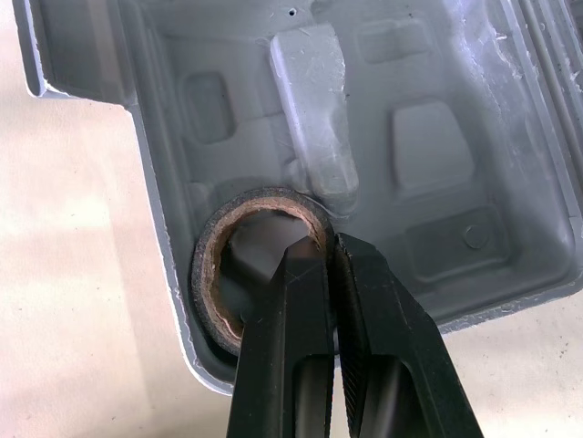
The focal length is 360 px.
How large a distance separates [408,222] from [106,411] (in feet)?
0.34

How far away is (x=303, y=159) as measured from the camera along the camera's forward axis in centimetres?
10.3

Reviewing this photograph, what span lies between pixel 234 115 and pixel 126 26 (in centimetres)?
3.7

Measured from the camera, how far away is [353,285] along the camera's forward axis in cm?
7.2

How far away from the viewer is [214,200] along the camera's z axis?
0.10 metres

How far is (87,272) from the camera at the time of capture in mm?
105

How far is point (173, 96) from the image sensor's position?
10.6 cm

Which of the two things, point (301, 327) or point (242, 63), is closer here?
point (301, 327)

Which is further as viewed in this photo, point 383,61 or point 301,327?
point 383,61

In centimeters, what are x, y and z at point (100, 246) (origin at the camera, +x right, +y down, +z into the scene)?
(-5.7, 0.8, 10.6)

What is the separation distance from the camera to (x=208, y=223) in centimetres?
10.0

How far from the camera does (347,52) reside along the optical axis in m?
0.12

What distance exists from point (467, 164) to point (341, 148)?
4.6cm

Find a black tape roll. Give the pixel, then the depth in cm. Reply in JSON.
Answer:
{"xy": [260, 265], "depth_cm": 10.2}

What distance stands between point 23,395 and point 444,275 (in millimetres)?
127

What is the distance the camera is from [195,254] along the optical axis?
96mm

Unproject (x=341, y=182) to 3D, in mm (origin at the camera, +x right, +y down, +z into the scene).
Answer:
(14, -10, 102)
